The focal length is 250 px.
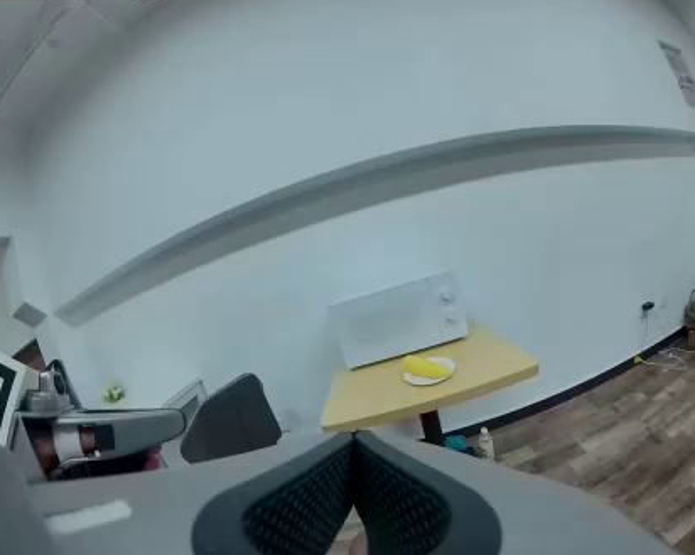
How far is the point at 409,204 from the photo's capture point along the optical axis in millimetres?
1148

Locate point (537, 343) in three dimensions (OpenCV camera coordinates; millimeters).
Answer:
(994, 320, 1106)

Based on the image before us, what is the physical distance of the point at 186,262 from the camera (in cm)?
129.1

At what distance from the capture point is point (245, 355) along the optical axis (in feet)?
4.20

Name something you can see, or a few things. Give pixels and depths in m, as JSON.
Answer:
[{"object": "corn cob", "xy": [424, 370], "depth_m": 0.678}]

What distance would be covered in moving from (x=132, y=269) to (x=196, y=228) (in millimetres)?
638

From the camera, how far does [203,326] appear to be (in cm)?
130.0

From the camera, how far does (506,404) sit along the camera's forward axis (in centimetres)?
115.6

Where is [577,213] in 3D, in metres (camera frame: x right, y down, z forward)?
(1.185, -0.373, 1.044)

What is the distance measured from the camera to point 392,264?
1.17m

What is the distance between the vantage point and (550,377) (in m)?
1.11

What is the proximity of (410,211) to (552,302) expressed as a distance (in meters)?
0.87

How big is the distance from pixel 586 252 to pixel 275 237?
5.281 feet

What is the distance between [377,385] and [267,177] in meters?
0.93

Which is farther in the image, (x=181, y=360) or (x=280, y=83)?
(x=181, y=360)

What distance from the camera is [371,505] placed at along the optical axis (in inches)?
2.98

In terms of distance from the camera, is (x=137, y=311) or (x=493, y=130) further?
(x=137, y=311)

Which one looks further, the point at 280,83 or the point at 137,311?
the point at 137,311
